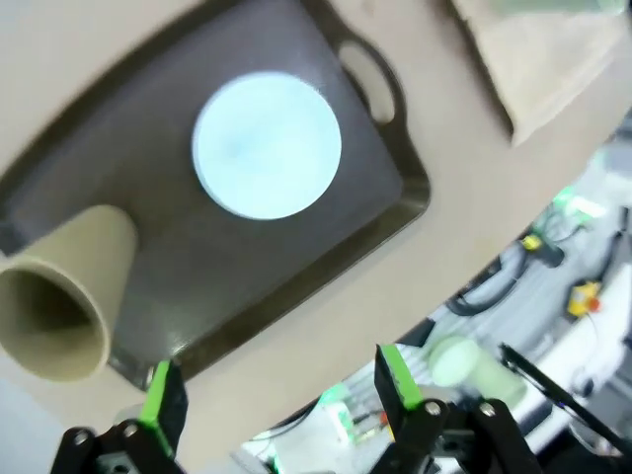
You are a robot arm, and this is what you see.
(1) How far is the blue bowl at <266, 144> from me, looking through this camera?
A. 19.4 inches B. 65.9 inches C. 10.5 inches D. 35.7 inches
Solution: C
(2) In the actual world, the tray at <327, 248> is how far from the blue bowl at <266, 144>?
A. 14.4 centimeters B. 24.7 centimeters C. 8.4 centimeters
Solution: A
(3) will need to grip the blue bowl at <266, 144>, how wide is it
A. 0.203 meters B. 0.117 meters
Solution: B
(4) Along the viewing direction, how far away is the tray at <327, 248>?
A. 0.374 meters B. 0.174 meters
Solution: A
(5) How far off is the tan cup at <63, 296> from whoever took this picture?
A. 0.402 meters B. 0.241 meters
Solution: B
